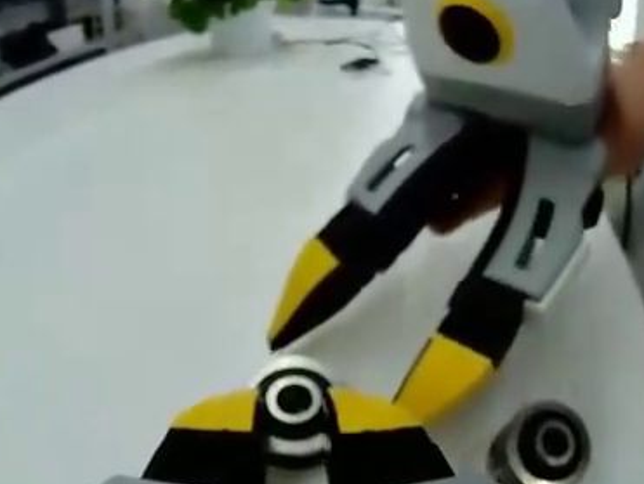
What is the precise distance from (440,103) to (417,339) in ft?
0.356

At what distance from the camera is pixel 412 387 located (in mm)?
106

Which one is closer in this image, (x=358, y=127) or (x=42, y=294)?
(x=42, y=294)

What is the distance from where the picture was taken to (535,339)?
0.547 ft

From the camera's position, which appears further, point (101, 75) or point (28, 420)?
point (101, 75)

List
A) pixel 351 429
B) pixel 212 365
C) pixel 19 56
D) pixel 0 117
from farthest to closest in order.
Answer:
1. pixel 19 56
2. pixel 0 117
3. pixel 212 365
4. pixel 351 429

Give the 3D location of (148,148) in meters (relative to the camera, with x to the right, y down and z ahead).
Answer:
(-0.172, -0.093, 0.329)

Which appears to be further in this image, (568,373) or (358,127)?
(358,127)

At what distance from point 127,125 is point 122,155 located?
9.3 cm

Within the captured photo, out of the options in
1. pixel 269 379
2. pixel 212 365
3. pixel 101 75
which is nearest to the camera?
pixel 269 379

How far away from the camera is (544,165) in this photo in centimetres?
11.2

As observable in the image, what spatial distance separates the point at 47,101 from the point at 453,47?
2.386ft

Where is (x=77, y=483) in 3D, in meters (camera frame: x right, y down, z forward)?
(-0.092, 0.098, 0.098)

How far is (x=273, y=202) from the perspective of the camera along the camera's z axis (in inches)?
10.12

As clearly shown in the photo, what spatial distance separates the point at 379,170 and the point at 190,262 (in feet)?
0.394

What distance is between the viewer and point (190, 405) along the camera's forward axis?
5.36 inches

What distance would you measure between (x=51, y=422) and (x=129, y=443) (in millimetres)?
41

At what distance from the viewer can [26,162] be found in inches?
12.38

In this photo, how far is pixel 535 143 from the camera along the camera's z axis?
4.57 inches

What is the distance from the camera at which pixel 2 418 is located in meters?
0.108

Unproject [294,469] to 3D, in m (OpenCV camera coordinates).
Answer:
(-0.008, 0.085, 0.119)

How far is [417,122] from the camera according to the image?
155 mm

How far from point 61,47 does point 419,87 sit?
91.86 inches
